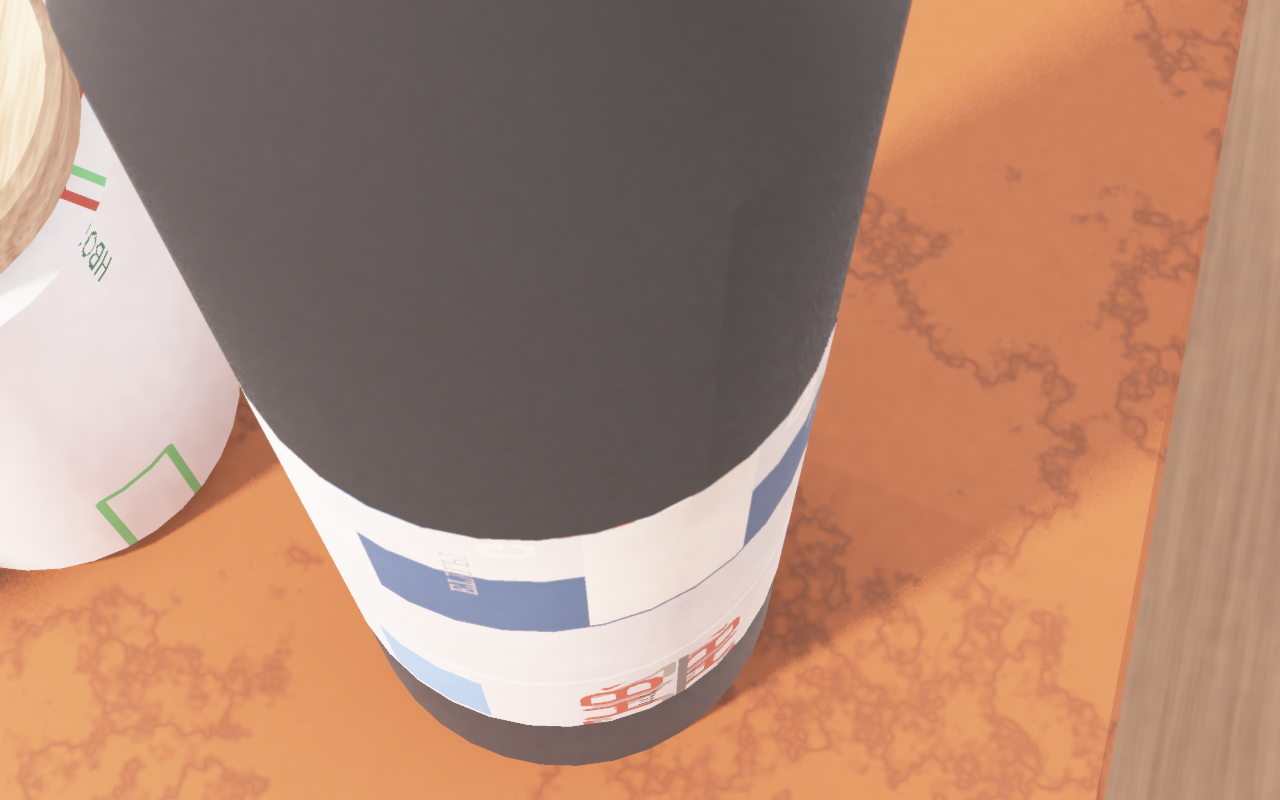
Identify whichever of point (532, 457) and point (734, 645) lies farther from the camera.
point (734, 645)

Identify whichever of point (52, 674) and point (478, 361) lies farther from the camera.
point (52, 674)

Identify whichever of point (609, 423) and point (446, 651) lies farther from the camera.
point (446, 651)

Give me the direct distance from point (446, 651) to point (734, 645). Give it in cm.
6.8

